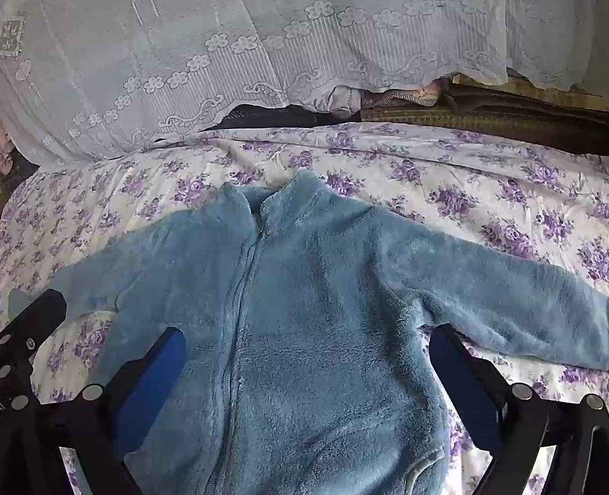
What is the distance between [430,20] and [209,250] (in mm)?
521

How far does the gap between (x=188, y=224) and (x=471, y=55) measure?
1.818 feet

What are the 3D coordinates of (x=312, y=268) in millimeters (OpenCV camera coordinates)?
(9, 23, 332)

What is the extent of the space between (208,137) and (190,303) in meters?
0.38

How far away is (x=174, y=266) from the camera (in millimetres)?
362

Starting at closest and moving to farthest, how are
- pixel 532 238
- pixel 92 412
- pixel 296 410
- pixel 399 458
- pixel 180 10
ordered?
1. pixel 92 412
2. pixel 399 458
3. pixel 296 410
4. pixel 532 238
5. pixel 180 10

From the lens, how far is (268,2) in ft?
1.39

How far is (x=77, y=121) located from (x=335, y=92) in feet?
2.28

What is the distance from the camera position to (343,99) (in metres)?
0.55

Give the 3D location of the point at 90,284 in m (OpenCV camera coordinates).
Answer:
(-0.306, 0.054, 0.347)

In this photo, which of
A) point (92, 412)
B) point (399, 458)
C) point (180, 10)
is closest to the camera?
point (92, 412)

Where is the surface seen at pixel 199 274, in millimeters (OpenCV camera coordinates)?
(-127, 33, 346)

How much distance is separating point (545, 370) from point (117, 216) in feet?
2.16

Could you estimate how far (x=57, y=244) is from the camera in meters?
0.47

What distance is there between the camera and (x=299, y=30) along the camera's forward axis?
45.6 centimetres

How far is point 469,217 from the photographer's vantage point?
338 millimetres

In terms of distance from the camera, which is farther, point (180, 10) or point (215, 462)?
point (180, 10)

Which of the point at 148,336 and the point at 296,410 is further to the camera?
the point at 148,336

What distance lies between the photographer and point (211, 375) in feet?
0.85

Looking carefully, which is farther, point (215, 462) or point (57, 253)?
point (57, 253)

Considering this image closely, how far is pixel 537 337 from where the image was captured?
0.22 m

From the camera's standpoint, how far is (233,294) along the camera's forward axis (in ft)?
1.05

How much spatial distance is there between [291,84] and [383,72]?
0.19 metres
